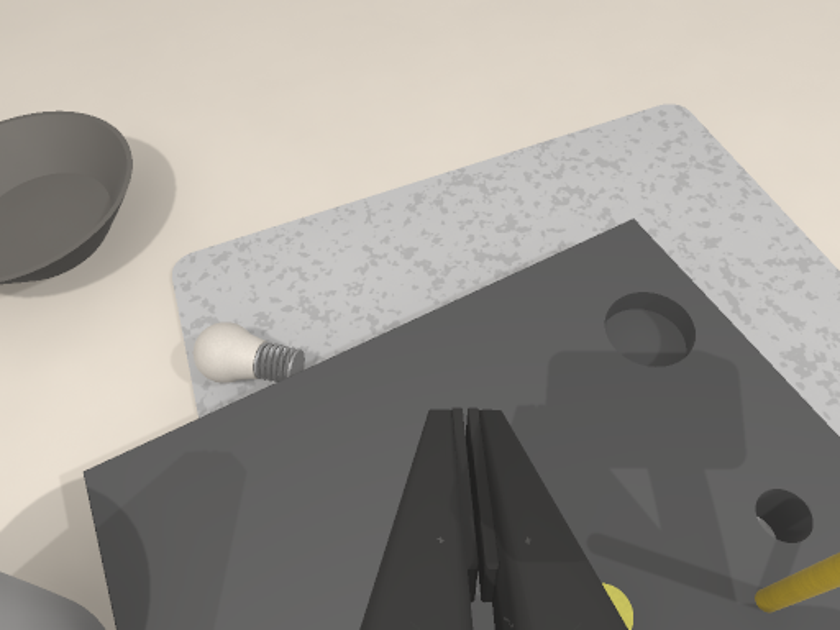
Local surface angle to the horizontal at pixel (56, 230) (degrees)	0
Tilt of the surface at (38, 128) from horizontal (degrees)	52
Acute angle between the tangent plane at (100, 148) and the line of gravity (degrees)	39
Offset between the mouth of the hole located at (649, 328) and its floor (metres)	0.01
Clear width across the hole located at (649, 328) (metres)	0.03
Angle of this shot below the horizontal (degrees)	57
